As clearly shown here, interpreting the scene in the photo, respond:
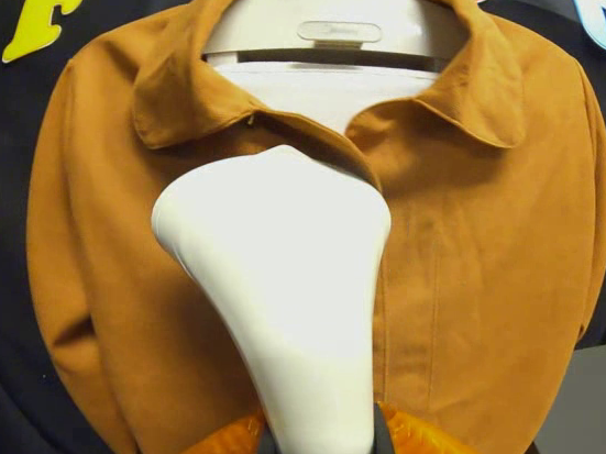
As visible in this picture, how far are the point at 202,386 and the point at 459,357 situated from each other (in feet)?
0.566

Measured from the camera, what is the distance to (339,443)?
9.6 cm

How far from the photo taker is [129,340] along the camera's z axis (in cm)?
19.7

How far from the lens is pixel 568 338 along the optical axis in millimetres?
199

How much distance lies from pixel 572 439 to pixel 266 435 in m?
0.327

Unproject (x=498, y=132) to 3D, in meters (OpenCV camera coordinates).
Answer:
(0.109, -0.064, 0.177)

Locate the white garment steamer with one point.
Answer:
(286, 288)

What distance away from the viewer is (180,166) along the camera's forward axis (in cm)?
18.8

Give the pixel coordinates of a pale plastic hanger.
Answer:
(333, 2)

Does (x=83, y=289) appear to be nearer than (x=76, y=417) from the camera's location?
Yes

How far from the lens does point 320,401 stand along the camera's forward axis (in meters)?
0.101

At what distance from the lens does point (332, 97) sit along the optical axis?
0.186 meters

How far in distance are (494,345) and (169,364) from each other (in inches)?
8.57

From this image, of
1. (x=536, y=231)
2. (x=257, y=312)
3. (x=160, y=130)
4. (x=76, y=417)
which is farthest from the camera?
(x=76, y=417)

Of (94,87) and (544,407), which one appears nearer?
(94,87)

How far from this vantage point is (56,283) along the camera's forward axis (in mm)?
193

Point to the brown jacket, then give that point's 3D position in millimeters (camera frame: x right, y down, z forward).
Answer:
(484,231), at (110, 1, 200)

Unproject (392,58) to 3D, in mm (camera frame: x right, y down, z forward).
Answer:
(52, -121, 195)

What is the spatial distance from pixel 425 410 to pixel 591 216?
0.202m

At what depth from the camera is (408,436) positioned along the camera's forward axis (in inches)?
3.94
